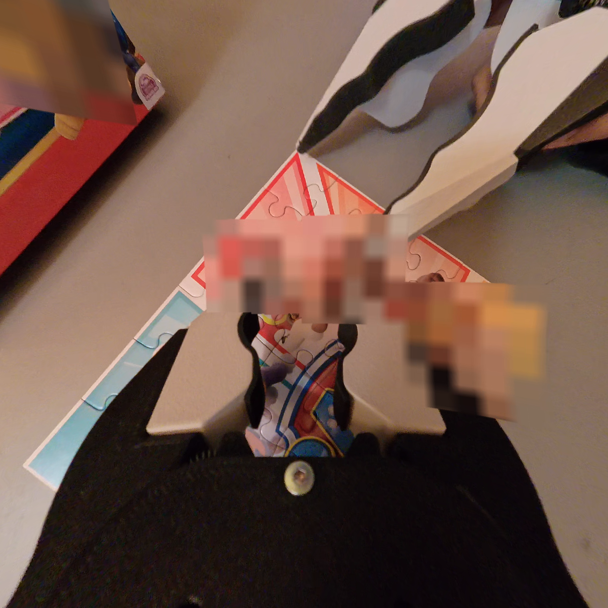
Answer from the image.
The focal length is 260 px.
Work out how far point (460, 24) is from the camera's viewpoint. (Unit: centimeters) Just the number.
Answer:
10.9
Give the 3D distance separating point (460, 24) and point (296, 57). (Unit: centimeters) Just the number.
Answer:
11.6
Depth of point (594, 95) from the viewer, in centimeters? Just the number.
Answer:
7.8
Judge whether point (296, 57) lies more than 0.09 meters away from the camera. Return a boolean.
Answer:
True
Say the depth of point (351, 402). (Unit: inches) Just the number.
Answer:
2.8
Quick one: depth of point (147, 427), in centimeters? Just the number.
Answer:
6.2
